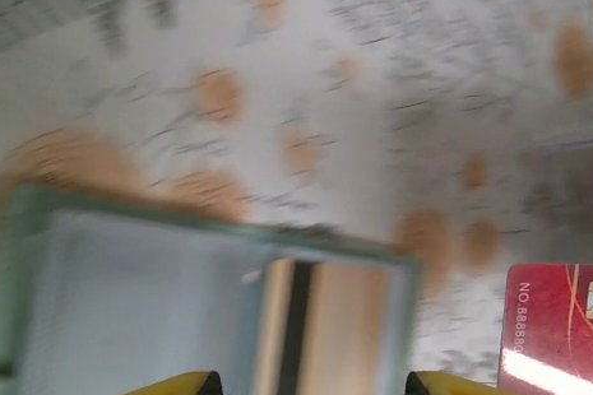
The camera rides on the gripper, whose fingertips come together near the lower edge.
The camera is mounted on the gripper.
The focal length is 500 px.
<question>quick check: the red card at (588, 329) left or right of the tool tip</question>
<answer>Right.</answer>
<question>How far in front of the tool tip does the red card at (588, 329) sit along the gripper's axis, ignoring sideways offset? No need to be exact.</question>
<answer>4 cm.</answer>
